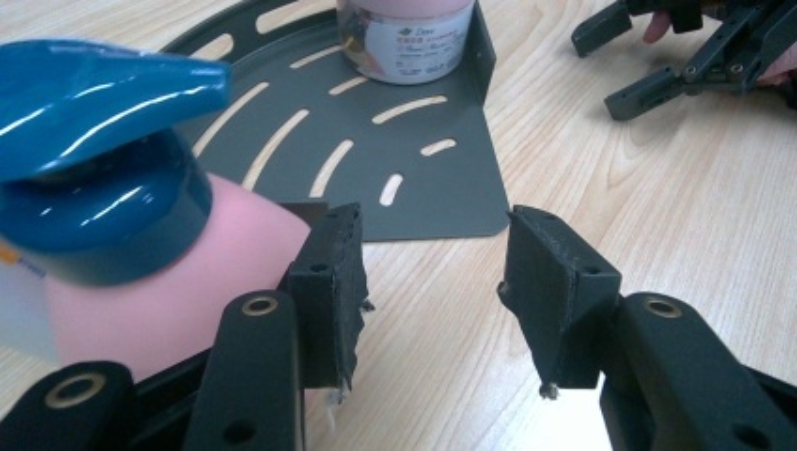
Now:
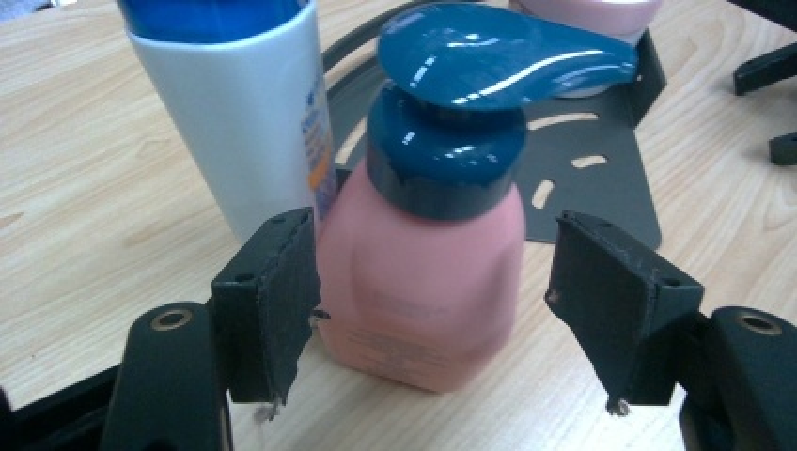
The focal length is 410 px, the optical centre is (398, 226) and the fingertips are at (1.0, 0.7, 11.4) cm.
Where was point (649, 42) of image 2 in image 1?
[480, 16]
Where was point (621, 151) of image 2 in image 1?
[470, 131]
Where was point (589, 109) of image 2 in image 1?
[438, 93]
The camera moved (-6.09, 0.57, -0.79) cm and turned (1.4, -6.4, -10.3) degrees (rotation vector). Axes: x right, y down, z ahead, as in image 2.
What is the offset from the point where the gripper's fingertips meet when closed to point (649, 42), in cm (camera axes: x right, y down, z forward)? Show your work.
In image 1: (480, 16)
Lens distortion: small
With the camera's turn undone = (480, 16) rotated by (-1.4, 6.4, 10.3) degrees = (564, 44)
Shift in x = 564 - 649 = -85 px
Pixels from centre = 564 - 398 = 166 px
Depth = (focal length * move right - pixels from centre * move ahead) / shift = (410 * (-6.09) - 166 * (-0.79)) / (-85) = (-2496.9 - (-131.14)) / (-85) = -2365.76 / (-85) = 27.8 cm
Right of the camera ≈ 17.2 cm
Down from the camera ≈ -12.7 cm
Offset = (right, down, depth) - fingertips = (17.2, -12.7, 27.8) - (1.0, 0.7, 11.4) = (16.2, -13.4, 16.4) cm
Between the fingers? no
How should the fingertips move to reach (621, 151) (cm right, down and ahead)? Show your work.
In image 1: (470, 131)
Lens distortion: small
With the camera's turn undone = (470, 131) rotated by (-1.4, 6.4, 10.3) degrees = (533, 158)
Shift in x = 533 - 621 = -88 px
Pixels from centre = 533 - 398 = 135 px
Depth = (focal length * move right - pixels from centre * move ahead) / shift = (410 * (-6.09) - 135 * (-0.79)) / (-88) = (-2496.9 - (-106.65)) / (-88) = -2390.25 / (-88) = 27.2 cm
Right of the camera = (x - centre x) * depth / focal length = (621 - 398) * 27.2 / 410 = 14.8 cm
Down from the camera = (y - centre y) * depth / focal length = (151 - 226) * 27.2 / 410 = -5.0 cm
Offset = (right, down, depth) - fingertips = (14.8, -5.0, 27.2) - (1.0, 0.7, 11.4) = (13.8, -5.7, 15.8) cm
Between the fingers? no
